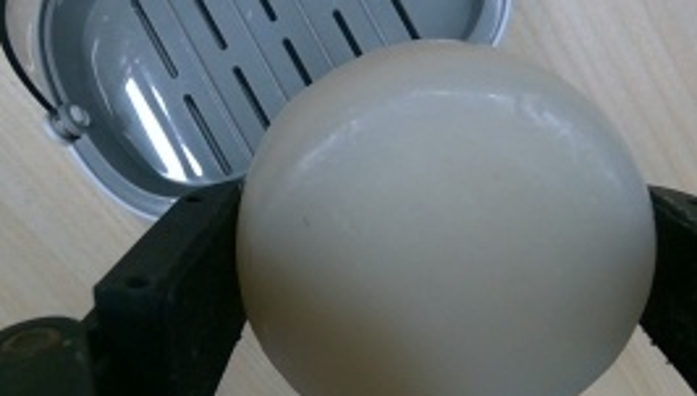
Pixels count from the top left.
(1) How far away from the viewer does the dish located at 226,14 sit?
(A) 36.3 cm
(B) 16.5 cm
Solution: (B) 16.5 cm
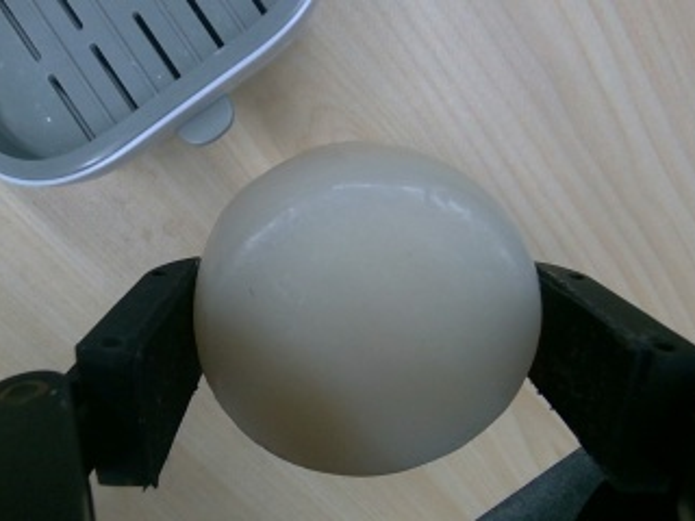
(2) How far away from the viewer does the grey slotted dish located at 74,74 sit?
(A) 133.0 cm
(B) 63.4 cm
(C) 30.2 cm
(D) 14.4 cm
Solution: (D) 14.4 cm
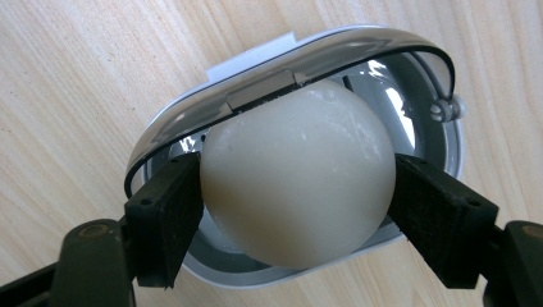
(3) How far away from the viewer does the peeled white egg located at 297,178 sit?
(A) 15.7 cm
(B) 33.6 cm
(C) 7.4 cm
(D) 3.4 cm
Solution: (C) 7.4 cm
